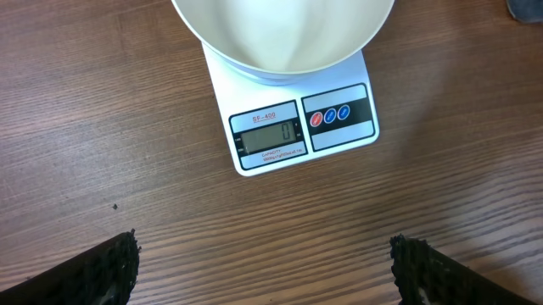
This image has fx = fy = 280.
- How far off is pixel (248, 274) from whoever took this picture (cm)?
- About 28.6 centimetres.
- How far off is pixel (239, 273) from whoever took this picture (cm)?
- About 28.5 centimetres.
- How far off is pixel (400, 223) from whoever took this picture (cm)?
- About 30.0 centimetres.
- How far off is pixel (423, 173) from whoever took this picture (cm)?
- About 30.3 centimetres.
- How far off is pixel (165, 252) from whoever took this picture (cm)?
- About 27.9 centimetres.
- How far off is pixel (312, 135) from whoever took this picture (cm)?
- About 27.5 centimetres.
